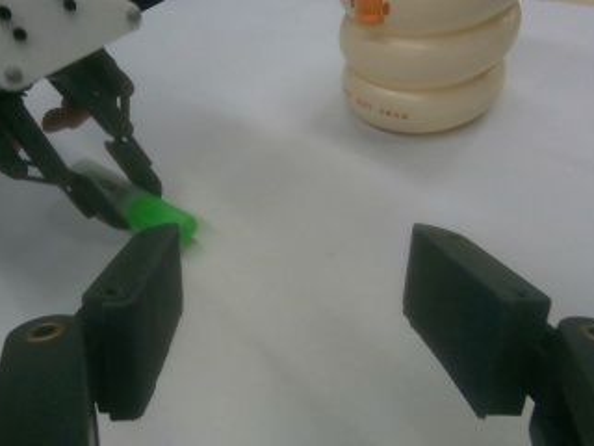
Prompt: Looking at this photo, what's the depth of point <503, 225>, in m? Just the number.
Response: 0.215

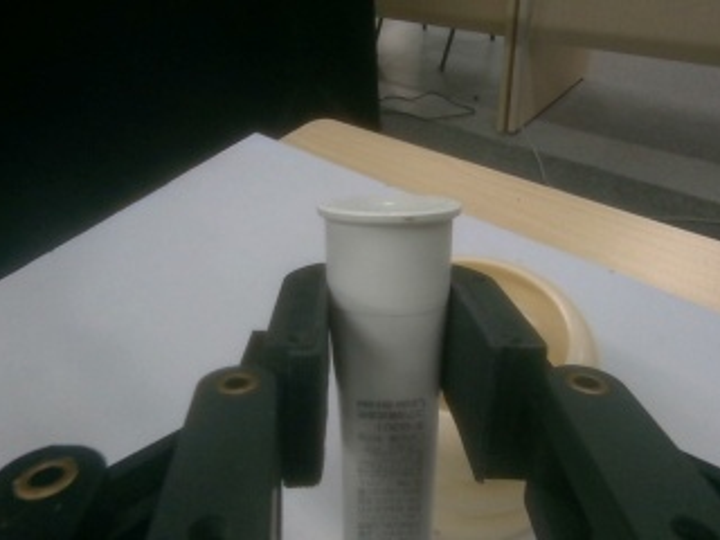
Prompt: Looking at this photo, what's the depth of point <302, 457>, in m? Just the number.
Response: 0.073

